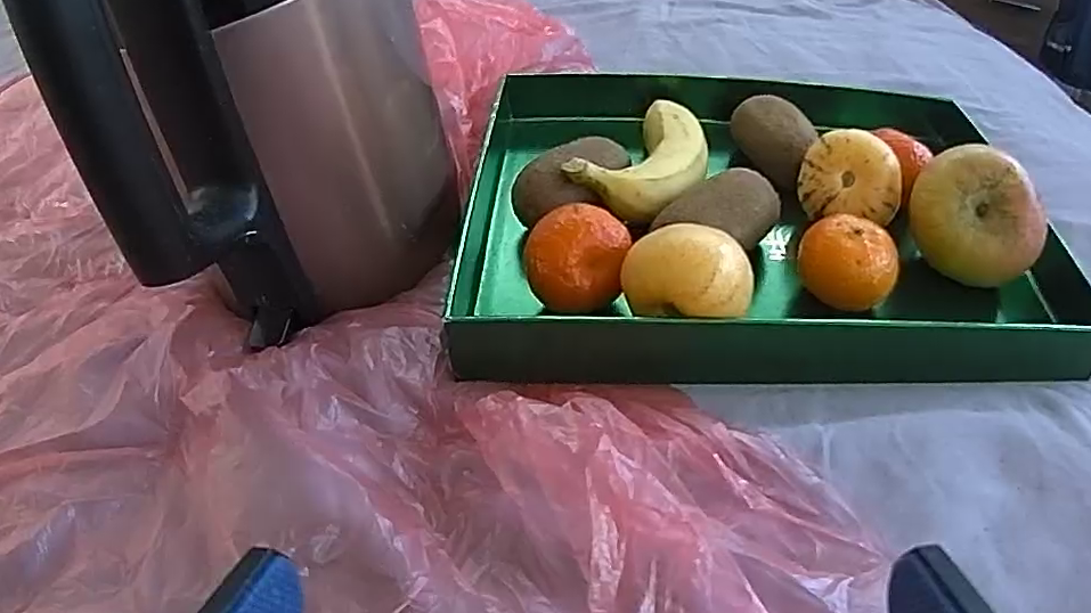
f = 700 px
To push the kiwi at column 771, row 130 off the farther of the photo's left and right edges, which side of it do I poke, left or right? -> Right
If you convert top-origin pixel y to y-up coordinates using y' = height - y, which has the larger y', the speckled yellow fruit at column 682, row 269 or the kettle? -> The kettle
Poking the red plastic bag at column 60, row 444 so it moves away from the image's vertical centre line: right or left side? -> Right
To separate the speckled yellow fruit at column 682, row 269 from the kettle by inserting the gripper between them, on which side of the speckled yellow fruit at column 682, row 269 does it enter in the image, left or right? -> Left
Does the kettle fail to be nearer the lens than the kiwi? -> No
